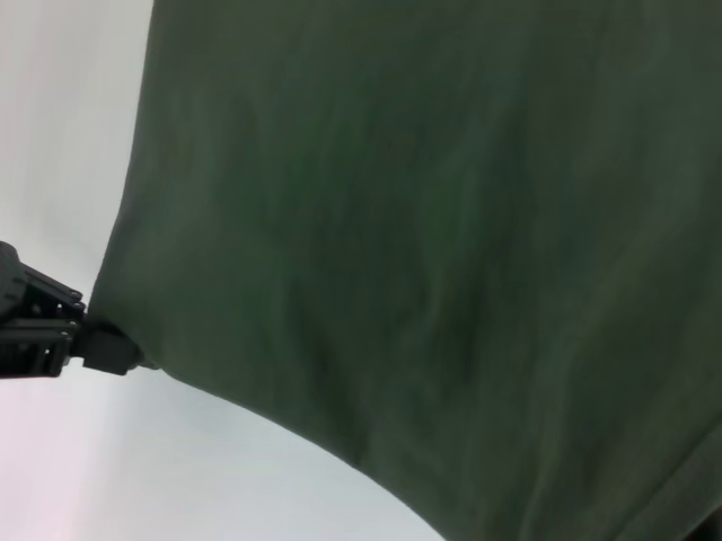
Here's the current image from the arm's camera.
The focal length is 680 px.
the surface at (349,515) depth from viewpoint: 252 mm
the surface at (32,416) z distance from camera: 353 mm
depth to the surface at (380,490): 246 mm
the surface at (77,115) distance from the surface at (349,515): 243 mm
farther from camera (the surface at (166,496) vs the surface at (77,115)): The surface at (77,115)
